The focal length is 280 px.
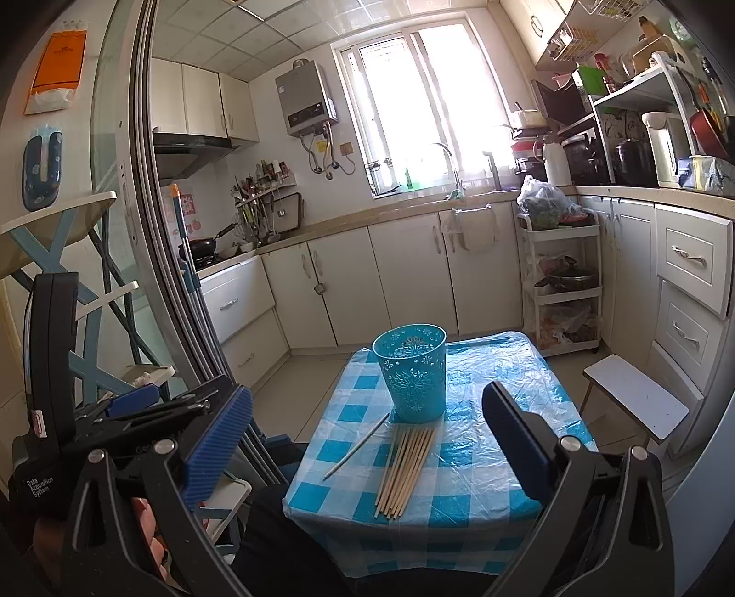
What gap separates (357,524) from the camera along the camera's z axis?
31.5cm

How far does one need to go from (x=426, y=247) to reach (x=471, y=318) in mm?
447

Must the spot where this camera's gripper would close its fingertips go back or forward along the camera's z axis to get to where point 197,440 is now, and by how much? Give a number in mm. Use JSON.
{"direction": "back", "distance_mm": 58}

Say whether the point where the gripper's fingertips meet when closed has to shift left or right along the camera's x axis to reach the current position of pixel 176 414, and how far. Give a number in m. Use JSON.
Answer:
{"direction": "left", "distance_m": 0.095}

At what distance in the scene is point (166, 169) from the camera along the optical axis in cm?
129.0

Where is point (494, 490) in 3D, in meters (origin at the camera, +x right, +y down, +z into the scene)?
(0.178, 0.258, 0.306)

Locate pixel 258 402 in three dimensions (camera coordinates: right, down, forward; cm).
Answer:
(-61.2, 53.7, 145.0)

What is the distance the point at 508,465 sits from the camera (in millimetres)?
337

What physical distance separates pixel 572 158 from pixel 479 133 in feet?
2.182

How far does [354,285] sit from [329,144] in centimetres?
106.5

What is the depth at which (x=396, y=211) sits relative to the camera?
1.337m

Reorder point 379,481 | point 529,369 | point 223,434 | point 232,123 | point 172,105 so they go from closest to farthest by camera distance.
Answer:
1. point 223,434
2. point 379,481
3. point 529,369
4. point 172,105
5. point 232,123

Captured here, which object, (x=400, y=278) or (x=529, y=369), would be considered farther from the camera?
(x=400, y=278)

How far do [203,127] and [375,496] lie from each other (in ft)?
6.693

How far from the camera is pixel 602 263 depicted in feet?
2.934

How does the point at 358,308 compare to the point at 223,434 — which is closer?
the point at 223,434

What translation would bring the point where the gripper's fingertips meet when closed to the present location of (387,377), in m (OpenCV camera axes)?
(0.034, 0.086, 0.354)

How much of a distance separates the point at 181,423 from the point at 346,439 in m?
0.438

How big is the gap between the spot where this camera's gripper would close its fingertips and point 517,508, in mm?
331

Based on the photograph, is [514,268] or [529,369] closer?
[529,369]

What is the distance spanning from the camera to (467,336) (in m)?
1.473

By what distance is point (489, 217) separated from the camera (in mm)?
1099

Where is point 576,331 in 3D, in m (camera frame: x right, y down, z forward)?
(0.980, 0.114, 1.052)

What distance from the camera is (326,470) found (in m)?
0.429

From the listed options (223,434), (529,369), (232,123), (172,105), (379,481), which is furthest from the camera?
(232,123)

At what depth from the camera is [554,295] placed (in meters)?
1.011

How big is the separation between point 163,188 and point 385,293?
1686 millimetres
